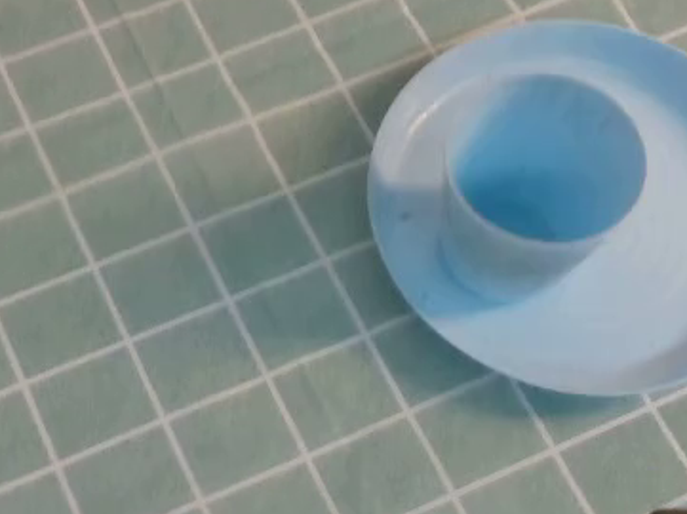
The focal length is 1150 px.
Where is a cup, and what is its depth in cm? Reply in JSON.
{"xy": [545, 164], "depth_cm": 49.2}
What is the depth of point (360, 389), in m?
0.501
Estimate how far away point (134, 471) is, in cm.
48.7
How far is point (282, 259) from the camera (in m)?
0.526
